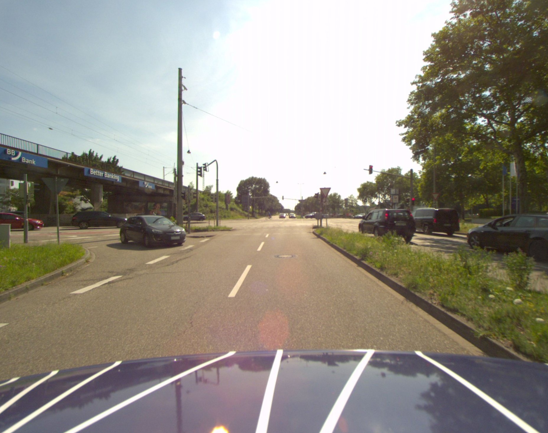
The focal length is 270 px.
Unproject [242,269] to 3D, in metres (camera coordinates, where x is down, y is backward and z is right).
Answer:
(1.56, -7.88, -0.93)

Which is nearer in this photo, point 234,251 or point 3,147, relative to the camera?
point 234,251

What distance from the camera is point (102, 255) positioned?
1128 cm

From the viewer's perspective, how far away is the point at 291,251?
10958 mm

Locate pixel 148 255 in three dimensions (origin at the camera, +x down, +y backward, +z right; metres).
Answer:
(1.57, -11.08, -5.10)

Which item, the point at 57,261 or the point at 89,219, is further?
the point at 89,219

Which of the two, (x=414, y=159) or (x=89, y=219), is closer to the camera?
(x=414, y=159)

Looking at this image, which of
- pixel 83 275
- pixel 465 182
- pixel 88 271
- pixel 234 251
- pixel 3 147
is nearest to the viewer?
pixel 83 275

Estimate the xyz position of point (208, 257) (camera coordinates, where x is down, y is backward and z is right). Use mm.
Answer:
(1558, -10267, -2483)

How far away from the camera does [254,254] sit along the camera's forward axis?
1075cm

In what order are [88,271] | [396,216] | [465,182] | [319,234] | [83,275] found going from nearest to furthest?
1. [83,275]
2. [88,271]
3. [396,216]
4. [319,234]
5. [465,182]

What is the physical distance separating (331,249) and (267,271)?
440cm

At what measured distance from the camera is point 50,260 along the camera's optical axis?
8028 mm

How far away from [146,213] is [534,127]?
5342 cm

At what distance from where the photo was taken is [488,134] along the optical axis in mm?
19196

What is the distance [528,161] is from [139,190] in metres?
52.3

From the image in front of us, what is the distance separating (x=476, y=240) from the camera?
34.8 feet

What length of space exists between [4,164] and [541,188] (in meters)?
100

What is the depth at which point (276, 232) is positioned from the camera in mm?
21448

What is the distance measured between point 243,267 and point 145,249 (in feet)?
20.7

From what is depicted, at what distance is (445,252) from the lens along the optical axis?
10359mm

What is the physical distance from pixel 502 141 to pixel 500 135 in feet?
15.5

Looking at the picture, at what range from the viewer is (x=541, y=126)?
14613 millimetres
